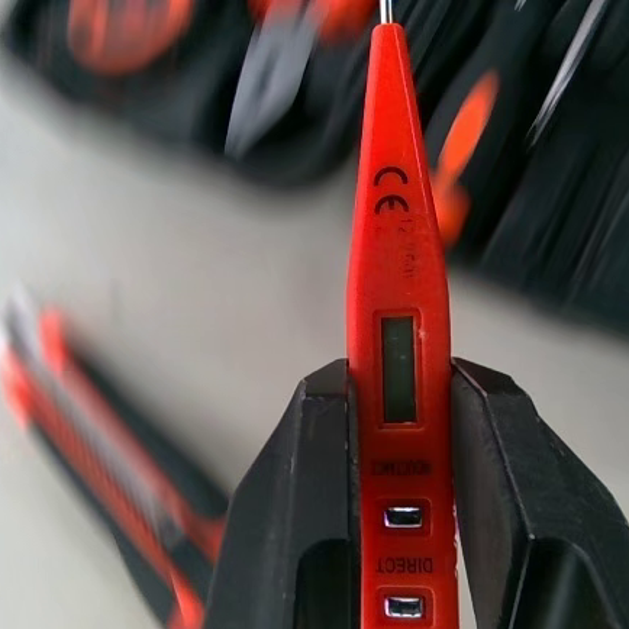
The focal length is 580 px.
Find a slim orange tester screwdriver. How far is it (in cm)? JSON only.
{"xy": [397, 350], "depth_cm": 9.0}
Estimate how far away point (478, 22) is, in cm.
18.4
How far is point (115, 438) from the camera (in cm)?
18.9
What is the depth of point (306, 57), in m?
0.190
